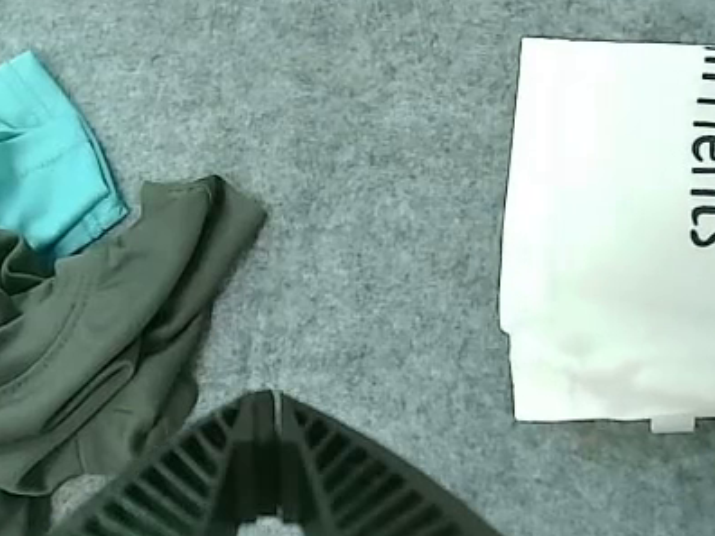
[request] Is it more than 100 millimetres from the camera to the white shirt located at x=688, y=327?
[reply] yes
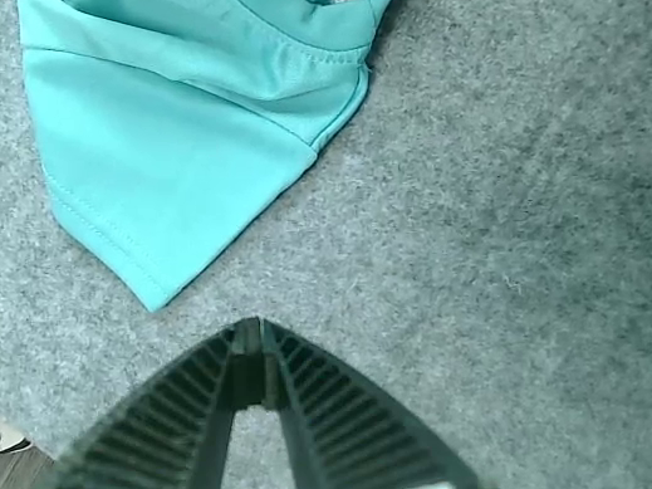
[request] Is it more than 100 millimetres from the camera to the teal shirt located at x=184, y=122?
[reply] yes
